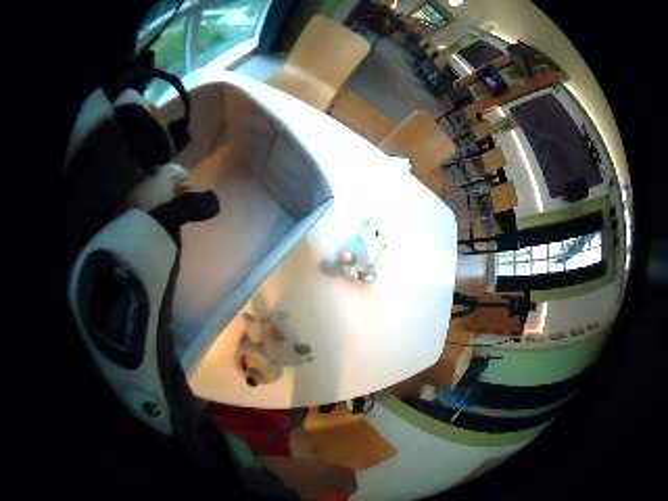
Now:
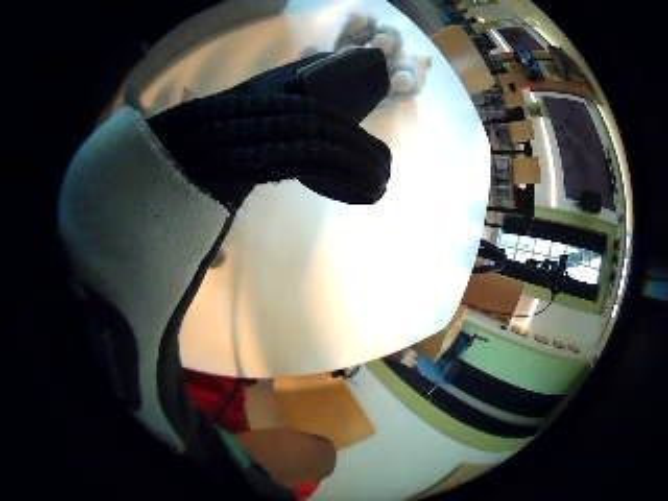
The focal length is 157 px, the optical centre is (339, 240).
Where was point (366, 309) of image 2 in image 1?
[367, 368]
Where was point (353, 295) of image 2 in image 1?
[359, 363]
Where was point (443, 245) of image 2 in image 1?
[410, 323]
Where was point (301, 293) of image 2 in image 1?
[336, 367]
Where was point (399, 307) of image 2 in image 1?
[386, 363]
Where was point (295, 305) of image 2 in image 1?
[334, 372]
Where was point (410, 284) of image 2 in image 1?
[390, 351]
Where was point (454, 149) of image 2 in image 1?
[412, 261]
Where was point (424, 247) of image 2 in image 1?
[396, 330]
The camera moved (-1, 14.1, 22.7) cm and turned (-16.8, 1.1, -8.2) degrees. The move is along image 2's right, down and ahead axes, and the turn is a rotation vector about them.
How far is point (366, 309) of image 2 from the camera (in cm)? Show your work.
Match in image 1: (367, 368)
Lens distortion: too large to triangulate
Depth by eye ~ 19.6 cm
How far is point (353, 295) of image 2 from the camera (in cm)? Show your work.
Match in image 1: (359, 363)
Lens distortion: too large to triangulate
Depth by eye ~ 18.1 cm
